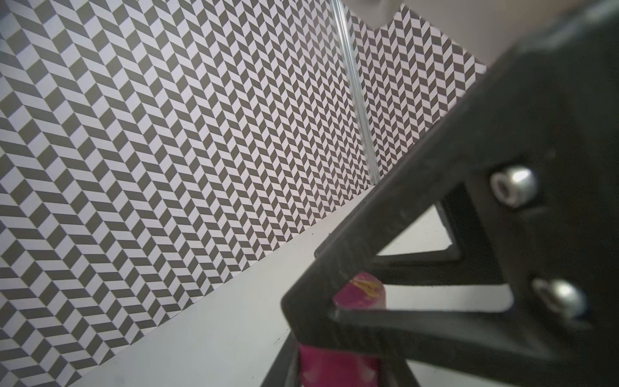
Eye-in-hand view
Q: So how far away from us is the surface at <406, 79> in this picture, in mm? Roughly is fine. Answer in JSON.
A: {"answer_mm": 657}
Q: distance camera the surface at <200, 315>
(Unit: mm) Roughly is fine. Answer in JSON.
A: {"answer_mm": 436}
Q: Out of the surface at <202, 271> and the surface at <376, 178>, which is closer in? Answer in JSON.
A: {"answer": "surface at <202, 271>"}
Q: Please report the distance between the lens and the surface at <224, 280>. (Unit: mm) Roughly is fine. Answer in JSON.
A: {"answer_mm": 552}
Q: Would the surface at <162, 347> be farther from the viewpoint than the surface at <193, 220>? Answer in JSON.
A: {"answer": false}
